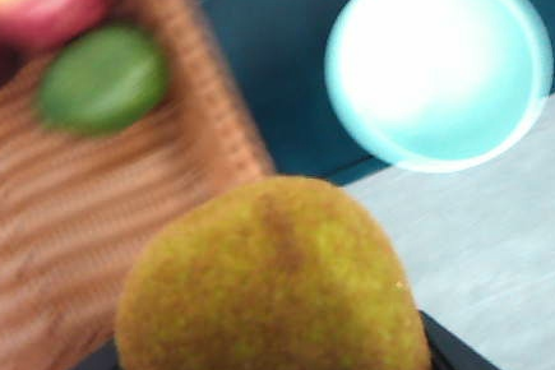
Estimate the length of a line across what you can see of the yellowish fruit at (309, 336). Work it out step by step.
Real size: about 5.0 cm
Edge pixels: (115, 336), (425, 336)
Size in the image = 425 - 115 = 310 px
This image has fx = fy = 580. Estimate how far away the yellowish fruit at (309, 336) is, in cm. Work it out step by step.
Depth = focal length * real size / size in the image = 580 * 5.0 / 310 = 9.4 cm
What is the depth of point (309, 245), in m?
0.088
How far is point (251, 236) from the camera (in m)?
0.090
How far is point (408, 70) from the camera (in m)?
0.385
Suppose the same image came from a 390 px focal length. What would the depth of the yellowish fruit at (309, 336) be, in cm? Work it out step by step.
Depth = focal length * real size / size in the image = 390 * 5.0 / 310 = 6.3 cm
